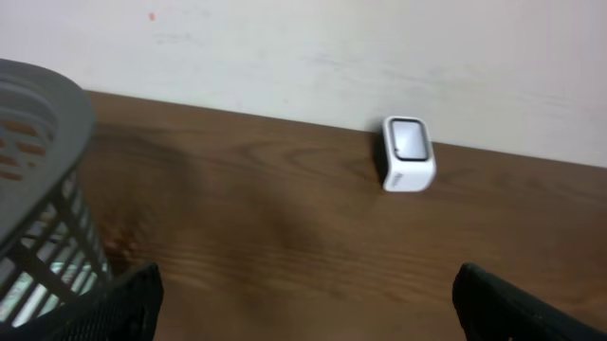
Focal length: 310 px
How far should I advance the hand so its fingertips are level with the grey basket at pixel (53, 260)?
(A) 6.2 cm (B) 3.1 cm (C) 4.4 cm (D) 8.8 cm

D

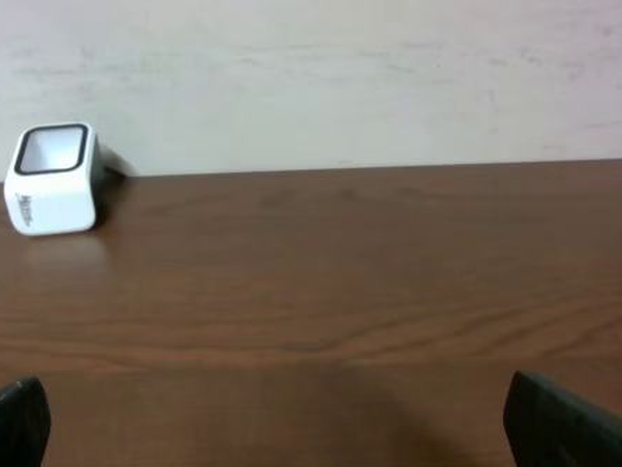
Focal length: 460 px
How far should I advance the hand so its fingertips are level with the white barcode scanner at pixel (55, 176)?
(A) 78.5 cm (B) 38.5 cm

B

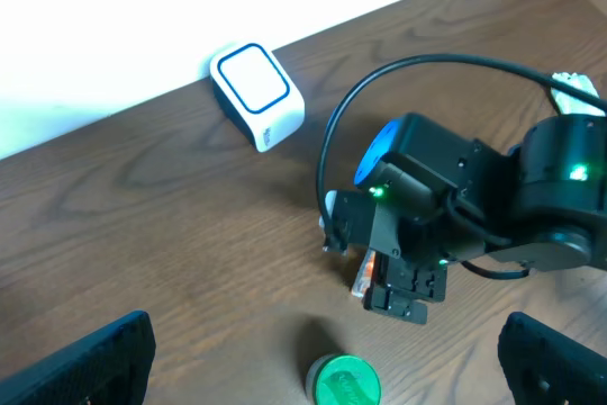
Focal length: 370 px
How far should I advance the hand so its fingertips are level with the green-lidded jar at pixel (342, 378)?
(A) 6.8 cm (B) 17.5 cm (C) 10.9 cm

B

